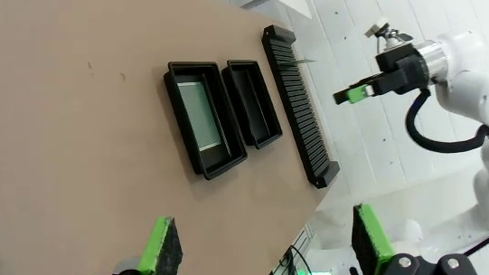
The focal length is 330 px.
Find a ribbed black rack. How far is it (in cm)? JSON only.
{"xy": [321, 168], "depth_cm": 93.8}
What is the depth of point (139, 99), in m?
0.44
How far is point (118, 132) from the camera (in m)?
0.39
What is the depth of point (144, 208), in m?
0.39
